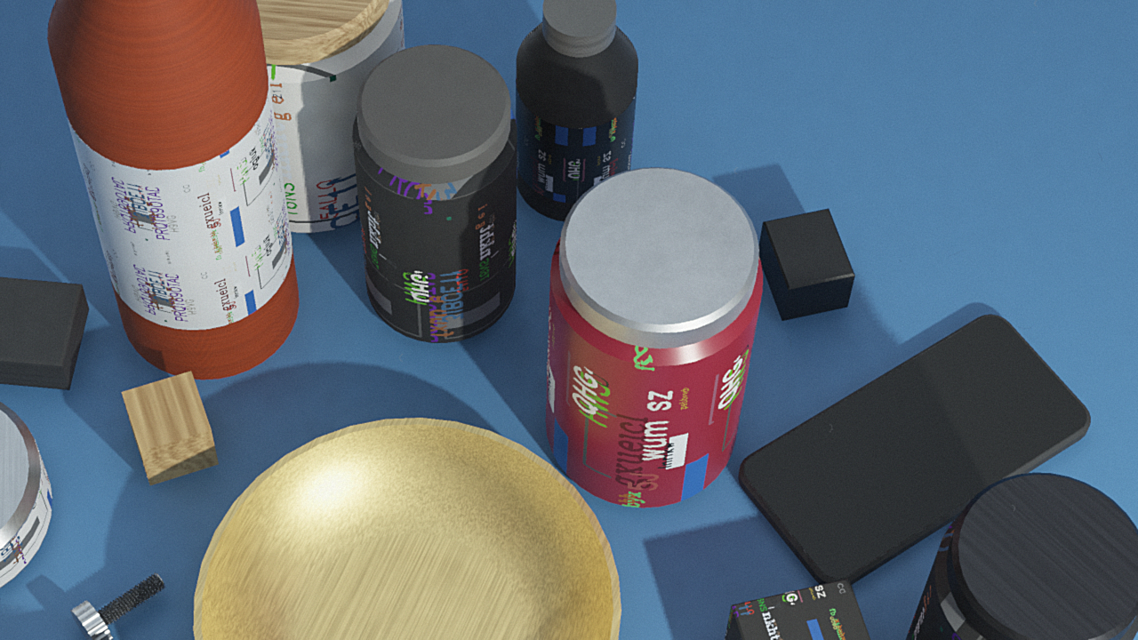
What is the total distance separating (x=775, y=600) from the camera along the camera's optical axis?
86.4cm

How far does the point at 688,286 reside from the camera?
2.696 ft

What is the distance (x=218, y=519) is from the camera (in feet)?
3.021

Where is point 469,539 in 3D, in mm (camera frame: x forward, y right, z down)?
(913, -40, 88)

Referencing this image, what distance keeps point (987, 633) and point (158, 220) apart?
1.116ft

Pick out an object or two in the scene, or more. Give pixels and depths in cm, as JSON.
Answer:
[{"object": "phone", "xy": [912, 450], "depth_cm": 93.6}, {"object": "bolt", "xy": [115, 609], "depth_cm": 88.5}]

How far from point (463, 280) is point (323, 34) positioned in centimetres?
11.5

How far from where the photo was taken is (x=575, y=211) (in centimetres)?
83.8

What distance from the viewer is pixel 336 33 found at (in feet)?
2.920

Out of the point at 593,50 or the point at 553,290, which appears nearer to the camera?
the point at 553,290

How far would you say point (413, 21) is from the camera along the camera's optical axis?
1061mm

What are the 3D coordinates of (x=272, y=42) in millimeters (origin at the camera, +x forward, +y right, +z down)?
(886, -116, -108)

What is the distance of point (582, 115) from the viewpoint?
93.7 centimetres

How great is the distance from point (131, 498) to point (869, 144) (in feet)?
1.196

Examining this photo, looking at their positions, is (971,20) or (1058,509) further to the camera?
(971,20)

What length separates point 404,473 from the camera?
3.002 ft

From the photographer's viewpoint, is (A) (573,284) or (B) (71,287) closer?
(A) (573,284)

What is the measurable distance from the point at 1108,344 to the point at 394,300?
12.06 inches
